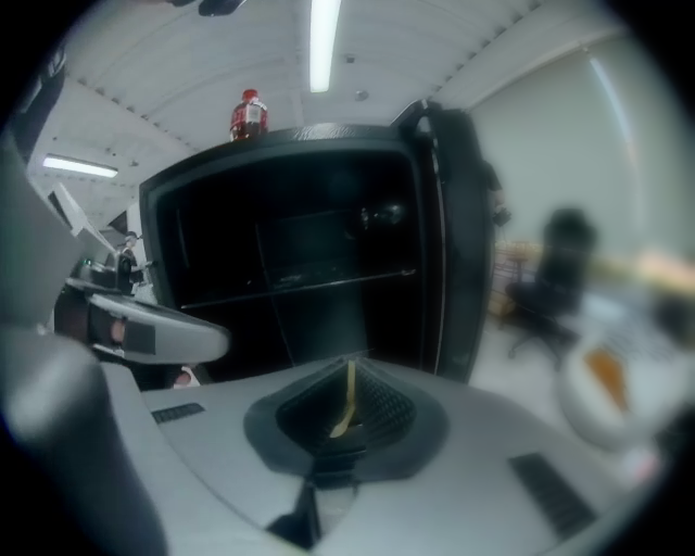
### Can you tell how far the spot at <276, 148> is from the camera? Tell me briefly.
The spot at <276, 148> sits 15 cm from the camera.

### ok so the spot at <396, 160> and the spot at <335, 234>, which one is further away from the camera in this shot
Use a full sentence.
Of the spot at <396, 160> and the spot at <335, 234>, the more distant from the viewpoint is the spot at <335, 234>.

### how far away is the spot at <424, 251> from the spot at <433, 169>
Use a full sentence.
Measured point to point, the spot at <433, 169> and the spot at <424, 251> are 10 cm apart.

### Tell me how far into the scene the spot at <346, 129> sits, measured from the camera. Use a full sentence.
From the viewpoint of this photo, the spot at <346, 129> is 15 cm away.

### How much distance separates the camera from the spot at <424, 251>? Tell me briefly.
The spot at <424, 251> sits 20 cm from the camera.

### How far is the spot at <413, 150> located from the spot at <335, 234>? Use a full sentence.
Going straight from the spot at <413, 150> to the spot at <335, 234> covers 30 cm.

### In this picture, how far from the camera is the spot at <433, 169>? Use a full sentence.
The photo places the spot at <433, 169> at a depth of 16 cm.

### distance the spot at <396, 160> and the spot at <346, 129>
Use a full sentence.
The spot at <346, 129> lies at a distance from the spot at <396, 160> of about 7 cm.

